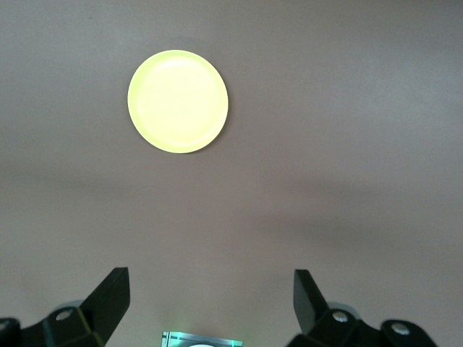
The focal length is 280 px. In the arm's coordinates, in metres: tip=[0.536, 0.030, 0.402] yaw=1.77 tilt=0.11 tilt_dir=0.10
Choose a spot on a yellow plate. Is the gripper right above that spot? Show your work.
Yellow plate: pixel (177, 99)
Where the gripper would land: (227, 158)
Offset right in the image ≈ -0.092 m
Offset up in the image ≈ 0.115 m
Image right, in the arm's axes = (cos(yaw), sin(yaw)) = (cos(1.77), sin(1.77)) = (-0.198, 0.980)
Image up, in the arm's axes = (-sin(yaw), cos(yaw)) = (-0.980, -0.198)
Move = offset right * image right + offset up * image up = -0.092 * (-0.198, 0.980) + 0.115 * (-0.980, -0.198) = (-0.094, -0.113) m
Target = tip + move = (0.536, 0.030) + (-0.094, -0.113) = (0.442, -0.083) m
Distance to move = sqrt((-0.094)^2 + (-0.113)^2) = 0.147 m
Lined up (within 0.02 m)? 0.147 >= 0.02, so no
